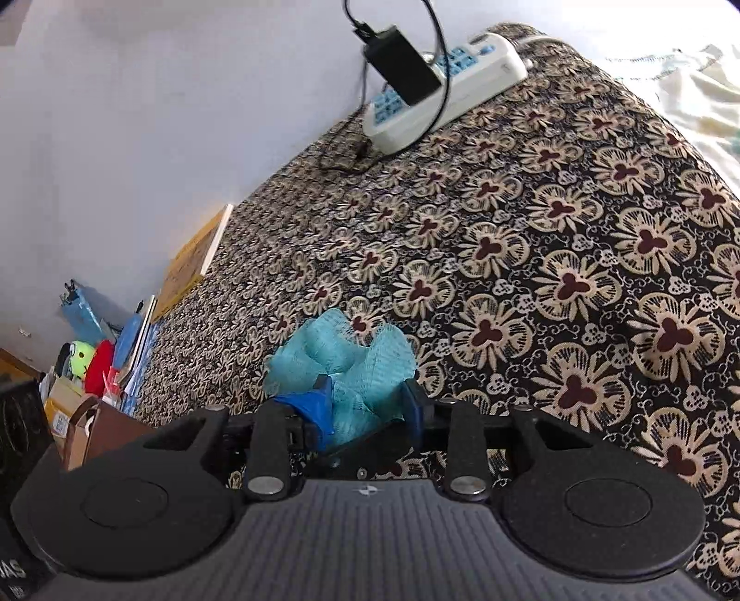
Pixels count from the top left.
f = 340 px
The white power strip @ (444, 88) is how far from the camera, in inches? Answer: It's 10.1 in away.
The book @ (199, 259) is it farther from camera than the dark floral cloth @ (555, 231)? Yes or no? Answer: Yes
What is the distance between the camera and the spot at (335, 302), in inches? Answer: Around 10.1 in.
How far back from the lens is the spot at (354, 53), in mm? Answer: Maybe 401 mm.
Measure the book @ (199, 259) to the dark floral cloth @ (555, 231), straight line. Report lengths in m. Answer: About 0.572 m, straight-line.
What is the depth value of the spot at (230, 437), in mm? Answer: The depth is 80 mm.
